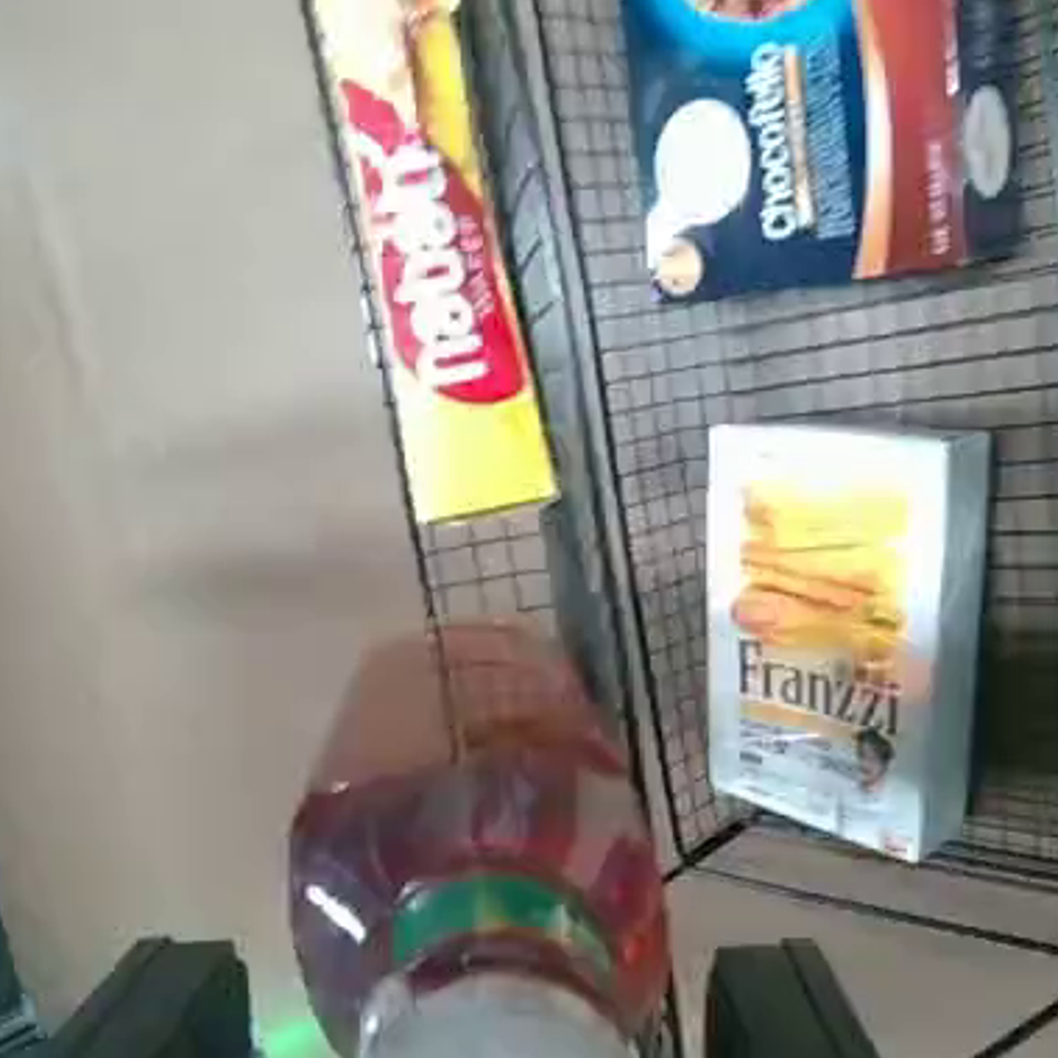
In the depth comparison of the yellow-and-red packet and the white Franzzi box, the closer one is the yellow-and-red packet.
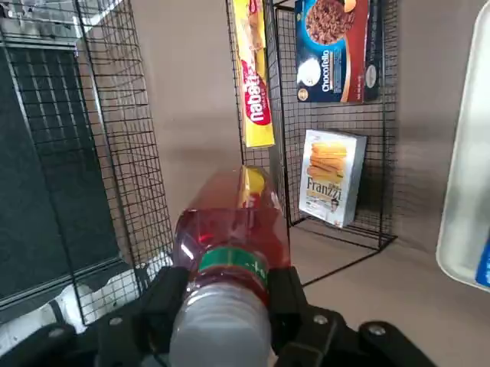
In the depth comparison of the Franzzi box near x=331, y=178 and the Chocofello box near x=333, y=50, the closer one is the Chocofello box.
